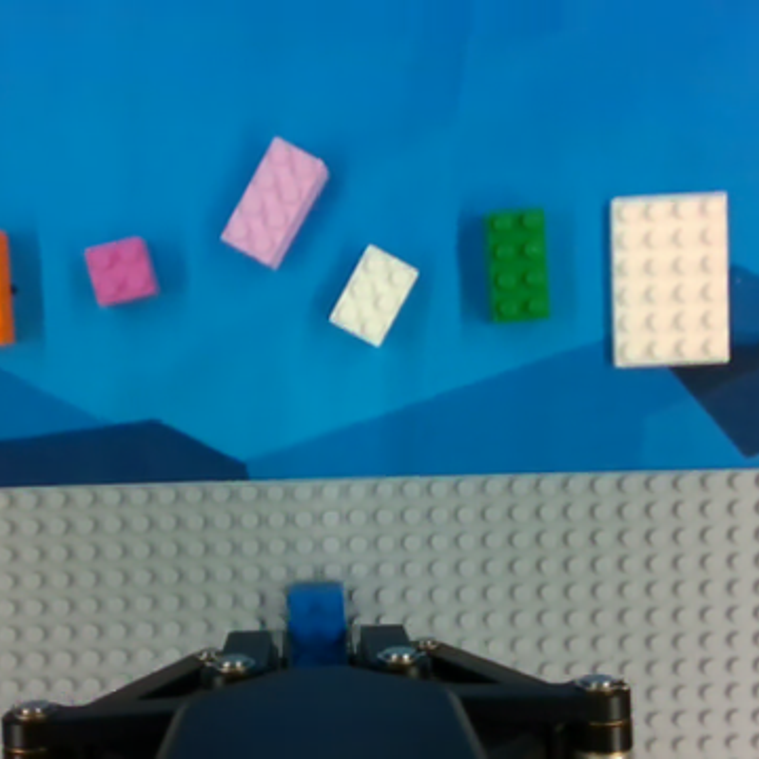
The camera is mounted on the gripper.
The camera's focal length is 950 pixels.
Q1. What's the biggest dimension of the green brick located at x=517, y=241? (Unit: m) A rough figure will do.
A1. About 0.03 meters

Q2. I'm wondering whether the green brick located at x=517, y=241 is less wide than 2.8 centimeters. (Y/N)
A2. Y

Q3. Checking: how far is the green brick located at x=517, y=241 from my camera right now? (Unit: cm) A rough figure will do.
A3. About 27 centimeters

